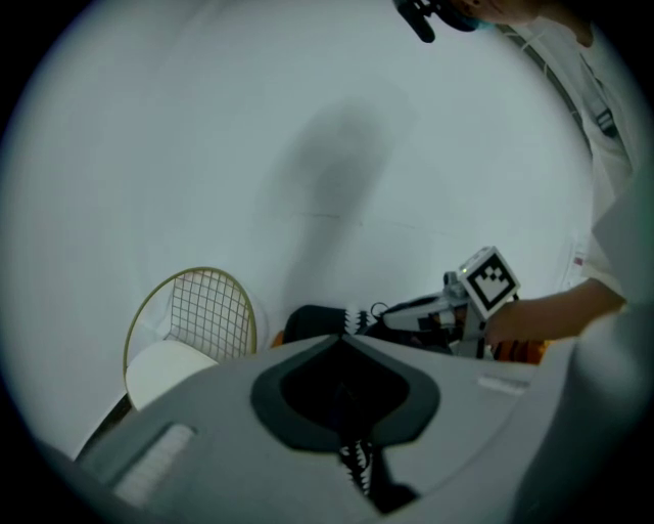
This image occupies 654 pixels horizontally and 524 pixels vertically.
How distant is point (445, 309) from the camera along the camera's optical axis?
17.7 cm

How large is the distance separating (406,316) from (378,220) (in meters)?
0.320

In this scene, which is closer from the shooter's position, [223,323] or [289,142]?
[289,142]

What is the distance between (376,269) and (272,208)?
37.7 centimetres

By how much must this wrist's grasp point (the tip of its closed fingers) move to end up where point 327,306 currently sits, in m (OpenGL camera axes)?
(-0.020, -0.095, -0.390)

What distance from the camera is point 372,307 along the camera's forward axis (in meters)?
0.493

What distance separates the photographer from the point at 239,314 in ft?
1.630

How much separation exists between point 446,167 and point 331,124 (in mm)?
397

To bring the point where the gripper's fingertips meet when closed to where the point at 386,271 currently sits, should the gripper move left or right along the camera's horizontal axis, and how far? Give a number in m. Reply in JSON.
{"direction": "right", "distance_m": 0.172}

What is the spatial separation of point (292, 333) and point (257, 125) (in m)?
0.656

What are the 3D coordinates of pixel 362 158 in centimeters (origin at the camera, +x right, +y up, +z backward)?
(9.2, 30.7, -40.2)

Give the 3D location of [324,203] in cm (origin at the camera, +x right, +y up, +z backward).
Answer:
(-2.0, 17.2, -43.6)

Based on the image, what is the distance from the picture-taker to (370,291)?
496 millimetres

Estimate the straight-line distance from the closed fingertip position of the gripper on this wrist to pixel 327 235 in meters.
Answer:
0.374

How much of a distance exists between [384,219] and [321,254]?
22.1cm

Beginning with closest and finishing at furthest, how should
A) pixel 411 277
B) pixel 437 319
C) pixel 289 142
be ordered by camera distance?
pixel 437 319, pixel 289 142, pixel 411 277

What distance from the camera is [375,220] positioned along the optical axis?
1.468ft

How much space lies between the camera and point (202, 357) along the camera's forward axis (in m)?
0.498

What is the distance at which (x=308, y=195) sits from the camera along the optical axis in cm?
43.1

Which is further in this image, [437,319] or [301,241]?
[301,241]

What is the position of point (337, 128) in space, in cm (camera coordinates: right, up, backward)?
(1.9, 40.0, -37.8)

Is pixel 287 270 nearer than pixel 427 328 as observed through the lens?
No

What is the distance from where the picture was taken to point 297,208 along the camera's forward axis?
17.27 inches

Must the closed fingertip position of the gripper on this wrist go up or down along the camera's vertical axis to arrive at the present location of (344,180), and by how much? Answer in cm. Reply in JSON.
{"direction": "up", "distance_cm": 29.1}

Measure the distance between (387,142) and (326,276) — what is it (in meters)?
0.464

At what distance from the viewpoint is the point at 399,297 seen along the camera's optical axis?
0.500m

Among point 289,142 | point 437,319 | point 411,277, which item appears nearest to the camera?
point 437,319
